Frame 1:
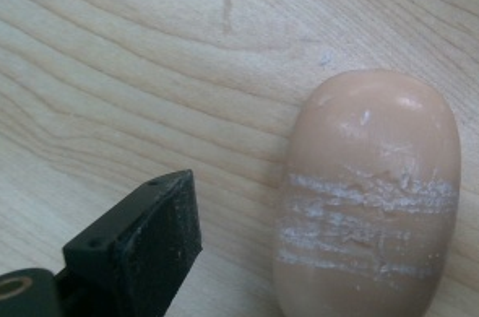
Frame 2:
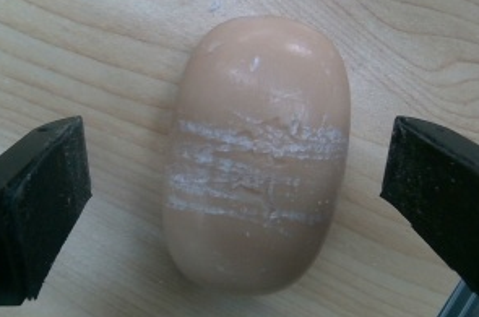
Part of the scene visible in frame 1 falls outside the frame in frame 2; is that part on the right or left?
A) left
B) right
A) left
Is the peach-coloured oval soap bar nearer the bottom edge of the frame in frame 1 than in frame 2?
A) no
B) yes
B) yes
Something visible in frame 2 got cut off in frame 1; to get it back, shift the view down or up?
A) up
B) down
B) down
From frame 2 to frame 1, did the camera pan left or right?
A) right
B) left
B) left
